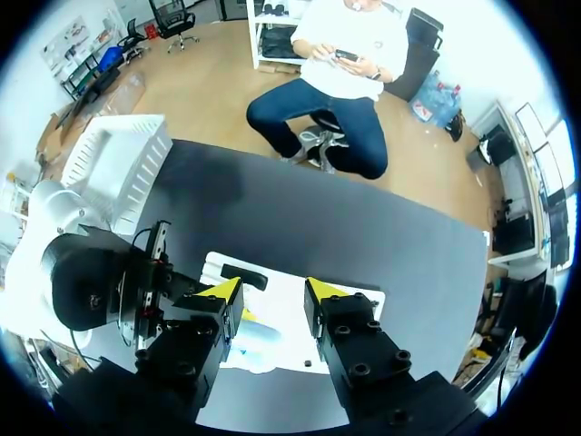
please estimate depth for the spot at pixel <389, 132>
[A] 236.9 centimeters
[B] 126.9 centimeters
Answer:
[B] 126.9 centimeters
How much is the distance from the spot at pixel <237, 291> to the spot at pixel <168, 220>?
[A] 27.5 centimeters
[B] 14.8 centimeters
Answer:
[A] 27.5 centimeters
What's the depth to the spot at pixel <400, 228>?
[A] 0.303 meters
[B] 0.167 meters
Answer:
[A] 0.303 meters
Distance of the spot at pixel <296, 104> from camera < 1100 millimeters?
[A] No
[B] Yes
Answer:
[B] Yes
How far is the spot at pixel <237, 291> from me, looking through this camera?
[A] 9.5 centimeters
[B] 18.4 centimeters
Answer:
[A] 9.5 centimeters
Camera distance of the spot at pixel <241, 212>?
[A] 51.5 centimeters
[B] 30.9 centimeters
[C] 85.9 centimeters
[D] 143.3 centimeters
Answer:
[B] 30.9 centimeters
